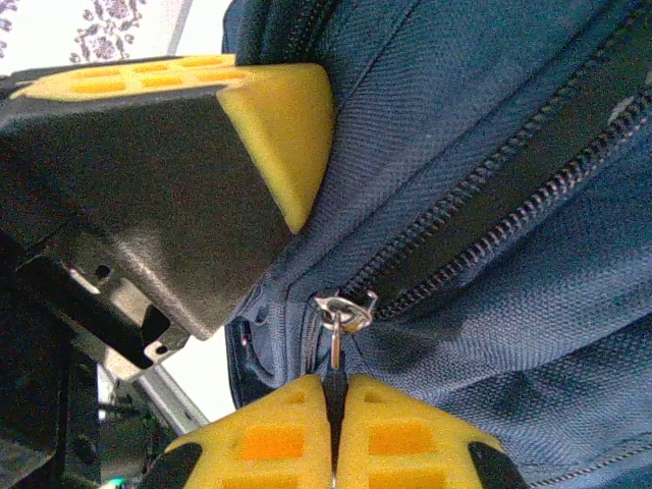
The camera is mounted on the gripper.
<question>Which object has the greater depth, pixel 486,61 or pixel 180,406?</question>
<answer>pixel 180,406</answer>
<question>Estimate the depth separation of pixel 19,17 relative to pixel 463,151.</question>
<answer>41.0 cm</answer>
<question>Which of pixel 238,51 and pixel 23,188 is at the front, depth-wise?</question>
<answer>pixel 23,188</answer>
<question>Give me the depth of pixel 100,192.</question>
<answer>6.8 cm</answer>
